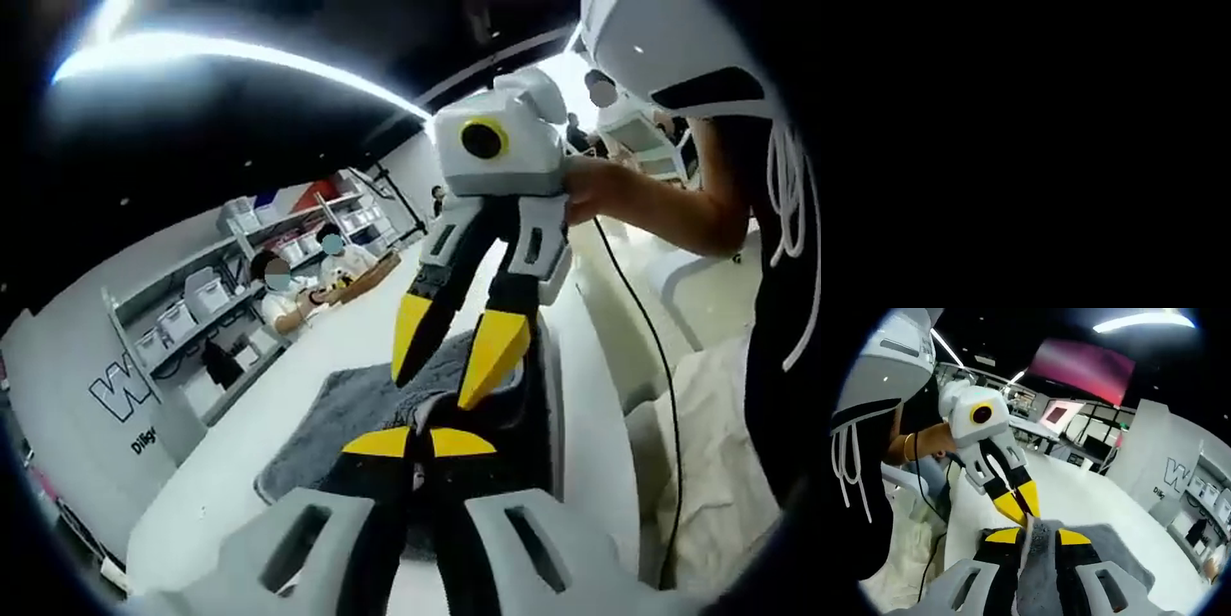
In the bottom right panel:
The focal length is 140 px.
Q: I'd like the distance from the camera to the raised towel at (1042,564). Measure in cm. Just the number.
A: 16.7
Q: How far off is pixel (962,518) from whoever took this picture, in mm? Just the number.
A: 191
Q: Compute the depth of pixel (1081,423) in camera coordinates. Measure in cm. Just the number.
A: 429.3
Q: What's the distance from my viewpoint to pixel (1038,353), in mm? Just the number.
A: 650
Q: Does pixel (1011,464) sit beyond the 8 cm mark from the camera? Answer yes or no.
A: Yes.
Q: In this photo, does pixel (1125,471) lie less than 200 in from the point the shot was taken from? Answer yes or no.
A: Yes.
